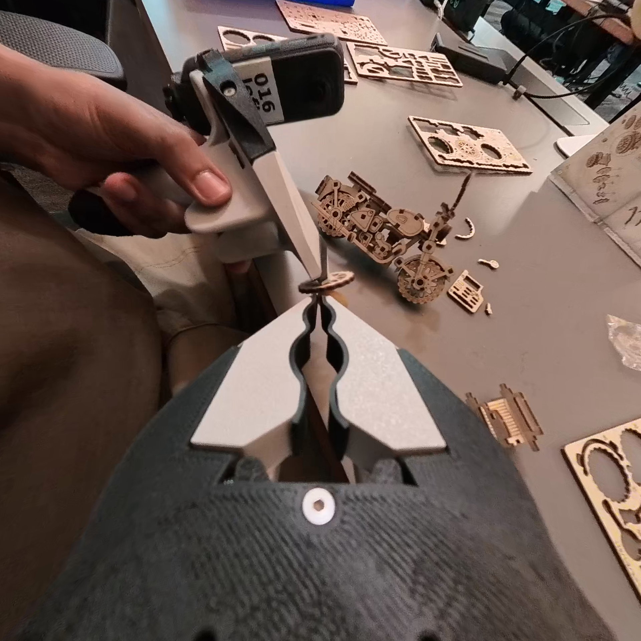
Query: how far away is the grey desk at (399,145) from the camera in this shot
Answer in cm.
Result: About 31.9 cm from the camera.
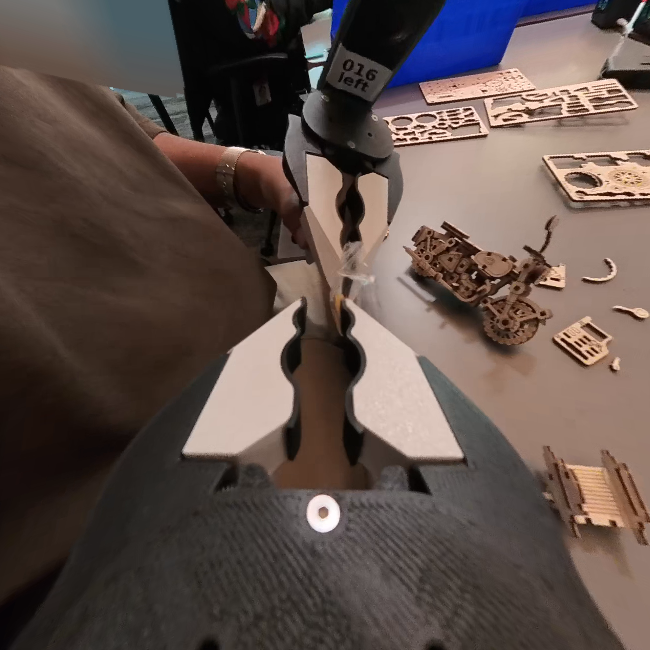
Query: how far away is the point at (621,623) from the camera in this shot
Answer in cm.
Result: About 13.2 cm from the camera.
